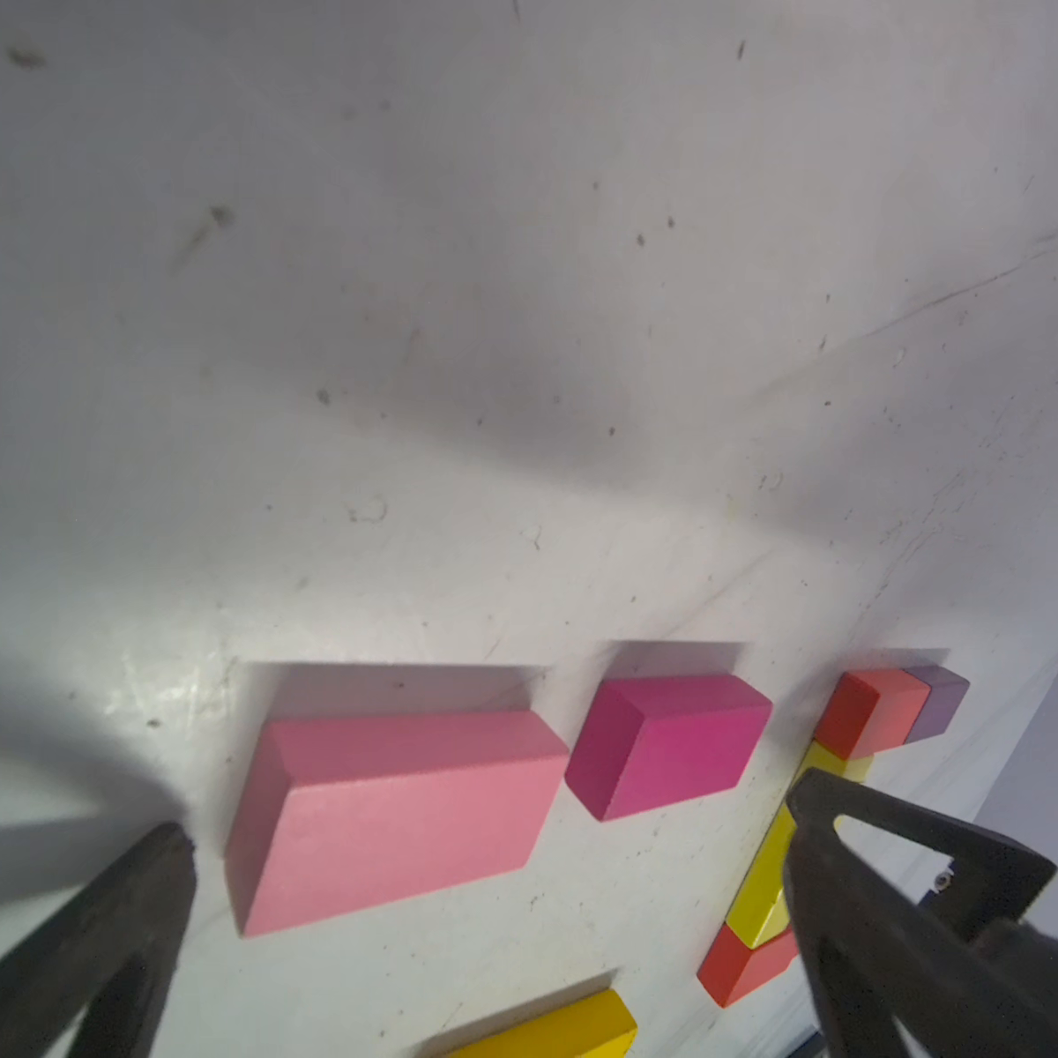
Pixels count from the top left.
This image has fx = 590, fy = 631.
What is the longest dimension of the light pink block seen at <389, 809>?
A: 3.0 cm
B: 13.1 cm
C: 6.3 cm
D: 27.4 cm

C

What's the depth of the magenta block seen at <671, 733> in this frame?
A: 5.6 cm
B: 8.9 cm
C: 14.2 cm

C

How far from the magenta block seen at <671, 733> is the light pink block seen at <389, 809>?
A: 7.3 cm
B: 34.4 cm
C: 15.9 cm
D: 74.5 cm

A

